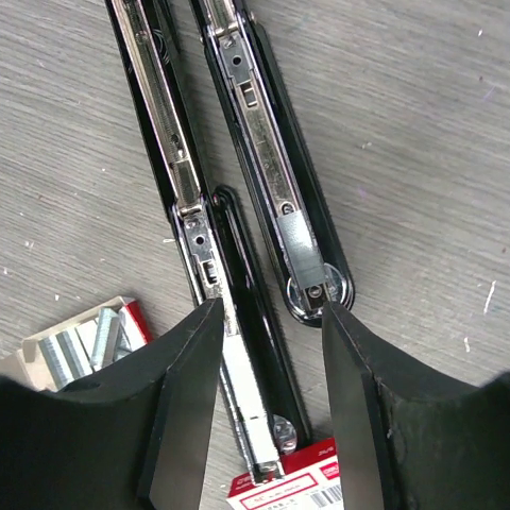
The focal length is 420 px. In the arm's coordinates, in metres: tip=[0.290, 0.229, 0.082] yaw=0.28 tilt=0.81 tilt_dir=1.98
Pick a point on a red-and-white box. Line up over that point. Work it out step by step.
Red-and-white box: at (310, 483)
Where the gripper would land: (288, 288)
Offset right in the picture ≈ 0.011 m
Offset up in the picture ≈ -0.097 m
Picture right, in the arm's axes = (cos(yaw), sin(yaw)) = (cos(0.28), sin(0.28)) = (0.961, 0.276)
Picture up, in the arm's axes = (-sin(yaw), cos(yaw)) = (-0.276, 0.961)
Move = offset right × picture right + offset up × picture up = 0.011 × (0.961, 0.276) + (-0.097) × (-0.276, 0.961) = (0.037, -0.090) m
New position = tip + move = (0.290, 0.229) + (0.037, -0.090) = (0.327, 0.139) m
Length of the move = √(0.037² + (-0.090)²) = 0.097 m
Already lined up (within 0.02 m)? 0.097 ≥ 0.02, so no
